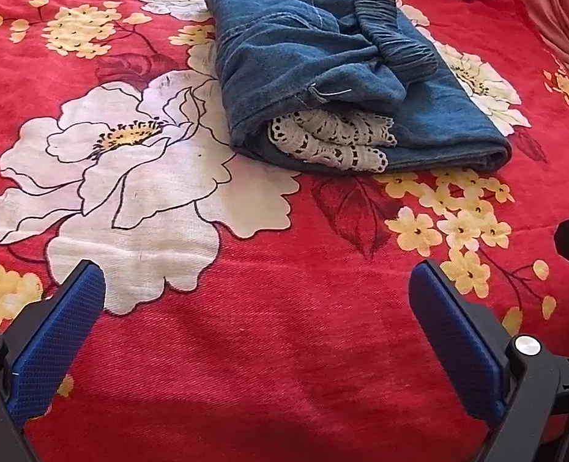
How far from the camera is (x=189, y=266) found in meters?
0.132

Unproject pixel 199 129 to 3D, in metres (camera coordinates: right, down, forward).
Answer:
(-0.043, -0.051, 0.182)

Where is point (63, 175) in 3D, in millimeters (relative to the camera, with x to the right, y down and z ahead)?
(-97, -21, 144)

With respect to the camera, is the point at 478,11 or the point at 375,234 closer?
the point at 375,234

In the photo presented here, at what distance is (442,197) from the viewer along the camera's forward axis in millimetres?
197

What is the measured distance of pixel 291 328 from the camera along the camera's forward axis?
0.134 meters

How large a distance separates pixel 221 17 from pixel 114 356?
182mm

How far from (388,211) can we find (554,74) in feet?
1.426

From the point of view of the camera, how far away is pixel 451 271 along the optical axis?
164mm

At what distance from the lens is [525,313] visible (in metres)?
0.161

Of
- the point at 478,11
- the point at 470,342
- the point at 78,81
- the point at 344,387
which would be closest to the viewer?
the point at 470,342

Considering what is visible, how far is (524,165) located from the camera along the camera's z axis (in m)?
0.234

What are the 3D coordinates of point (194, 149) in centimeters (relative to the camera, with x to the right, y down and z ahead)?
(-4.2, -3.7, 16.8)

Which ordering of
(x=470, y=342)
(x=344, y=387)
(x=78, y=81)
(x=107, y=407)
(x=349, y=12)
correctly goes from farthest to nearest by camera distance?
(x=349, y=12) → (x=78, y=81) → (x=344, y=387) → (x=107, y=407) → (x=470, y=342)

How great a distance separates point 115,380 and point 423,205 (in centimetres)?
16.2

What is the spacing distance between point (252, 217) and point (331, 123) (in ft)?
0.209

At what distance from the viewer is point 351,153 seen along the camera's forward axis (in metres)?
0.186

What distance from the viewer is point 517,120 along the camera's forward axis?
27.9cm

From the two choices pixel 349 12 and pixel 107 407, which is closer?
pixel 107 407

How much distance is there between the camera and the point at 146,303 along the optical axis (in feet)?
0.406

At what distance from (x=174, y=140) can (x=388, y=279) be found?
115 millimetres

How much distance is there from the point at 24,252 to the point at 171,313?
0.207ft

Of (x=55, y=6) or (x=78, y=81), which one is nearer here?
(x=78, y=81)
